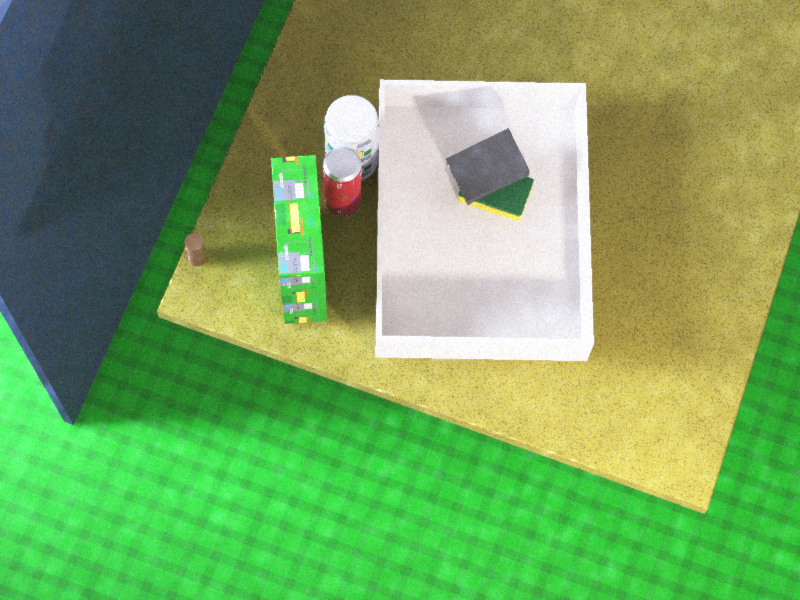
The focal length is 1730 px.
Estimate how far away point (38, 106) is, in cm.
253.8
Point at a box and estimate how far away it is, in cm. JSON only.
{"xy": [488, 166], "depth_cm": 247.1}
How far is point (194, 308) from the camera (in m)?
2.476
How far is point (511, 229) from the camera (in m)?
2.526
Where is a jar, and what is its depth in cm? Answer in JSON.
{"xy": [354, 130], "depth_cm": 242.1}
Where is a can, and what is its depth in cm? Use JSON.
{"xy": [342, 181], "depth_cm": 240.7}
